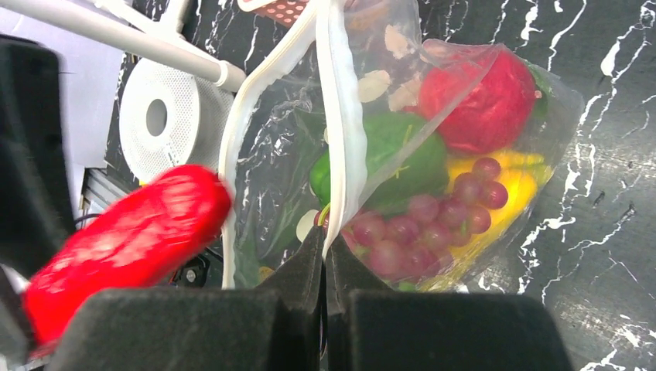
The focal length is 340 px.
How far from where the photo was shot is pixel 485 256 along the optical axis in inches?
12.60

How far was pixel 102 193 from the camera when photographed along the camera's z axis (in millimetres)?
703

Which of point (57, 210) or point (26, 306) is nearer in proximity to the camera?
point (26, 306)

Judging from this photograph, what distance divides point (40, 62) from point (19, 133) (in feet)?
0.106

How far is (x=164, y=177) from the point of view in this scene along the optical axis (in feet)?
0.347

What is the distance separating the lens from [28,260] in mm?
137

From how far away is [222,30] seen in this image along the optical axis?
508 millimetres

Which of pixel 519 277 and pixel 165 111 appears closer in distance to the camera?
pixel 519 277

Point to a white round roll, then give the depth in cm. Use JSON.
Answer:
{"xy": [162, 116], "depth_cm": 48.6}

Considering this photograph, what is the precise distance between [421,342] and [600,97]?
0.337 metres

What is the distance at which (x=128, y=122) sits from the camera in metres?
0.526

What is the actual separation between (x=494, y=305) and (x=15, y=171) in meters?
0.173

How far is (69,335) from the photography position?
32 mm

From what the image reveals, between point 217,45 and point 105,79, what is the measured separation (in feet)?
1.059

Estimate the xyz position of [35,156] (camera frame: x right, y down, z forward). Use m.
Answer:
(-0.121, -0.013, 0.137)

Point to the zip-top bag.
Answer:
(403, 154)

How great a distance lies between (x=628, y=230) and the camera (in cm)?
26.5

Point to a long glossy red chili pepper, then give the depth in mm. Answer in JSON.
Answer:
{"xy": [128, 243], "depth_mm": 105}

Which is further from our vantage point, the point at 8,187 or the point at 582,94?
the point at 582,94

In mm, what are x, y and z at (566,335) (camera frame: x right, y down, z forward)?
(206, 127, 287)

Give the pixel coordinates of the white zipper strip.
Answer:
(341, 116)
